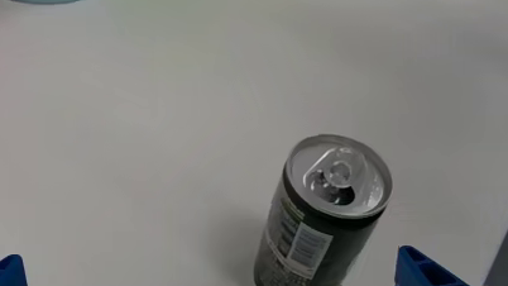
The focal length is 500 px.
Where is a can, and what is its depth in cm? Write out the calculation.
Pixel: (317, 229)
Edges: (271, 202), (363, 248)
Apparent size = √((363 - 271)² + (248 - 202)²) = 103 px
Real size ≈ 5.1 cm
Distance = focal length × real size / apparent size = 500 × 5.1 / 103 = 24.8 cm
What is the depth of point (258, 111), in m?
0.421
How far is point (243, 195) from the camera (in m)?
0.355
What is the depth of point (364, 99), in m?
0.444
